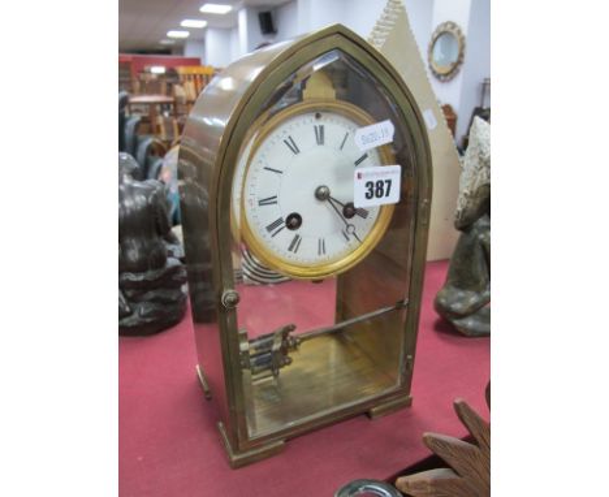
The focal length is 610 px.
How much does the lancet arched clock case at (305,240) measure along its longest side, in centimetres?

26.3 centimeters

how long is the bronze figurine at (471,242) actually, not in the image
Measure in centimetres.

18.3 centimeters

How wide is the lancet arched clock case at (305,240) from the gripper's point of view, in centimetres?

15.2 centimeters

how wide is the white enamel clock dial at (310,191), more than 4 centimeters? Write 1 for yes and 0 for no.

1

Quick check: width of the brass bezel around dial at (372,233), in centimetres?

11.3 centimeters

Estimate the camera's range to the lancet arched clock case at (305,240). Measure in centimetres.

38.7 centimeters

